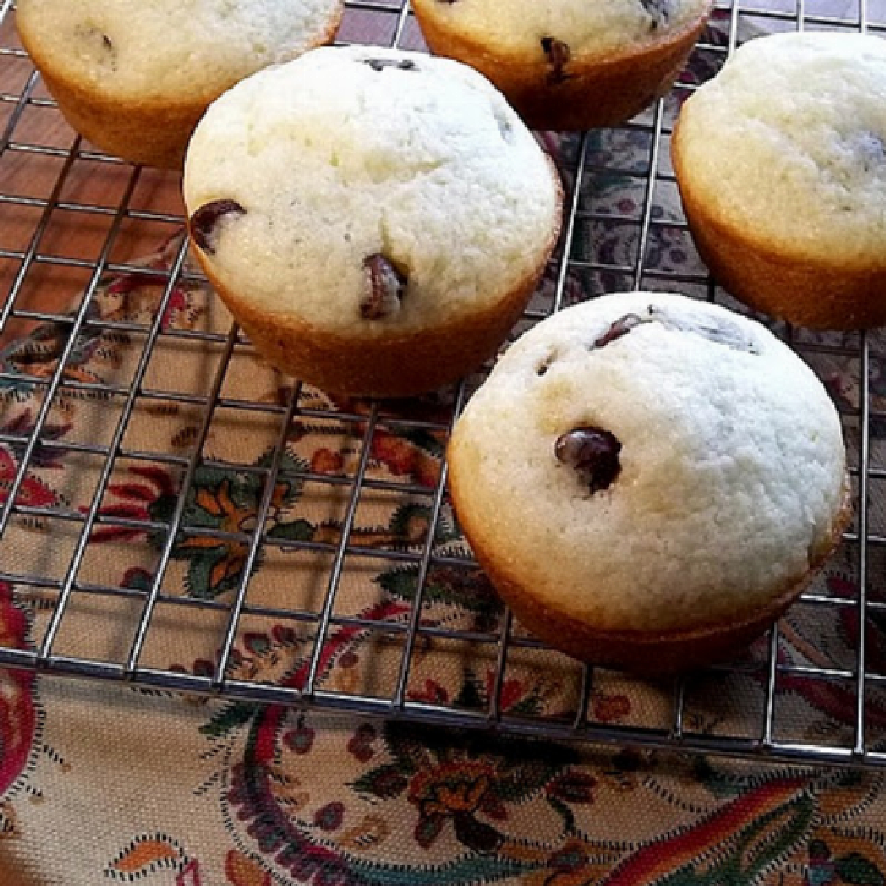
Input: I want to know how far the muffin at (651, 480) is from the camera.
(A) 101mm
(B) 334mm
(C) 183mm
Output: B
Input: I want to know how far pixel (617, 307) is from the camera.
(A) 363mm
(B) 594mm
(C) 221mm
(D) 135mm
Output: A
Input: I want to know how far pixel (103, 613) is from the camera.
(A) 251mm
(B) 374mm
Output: B
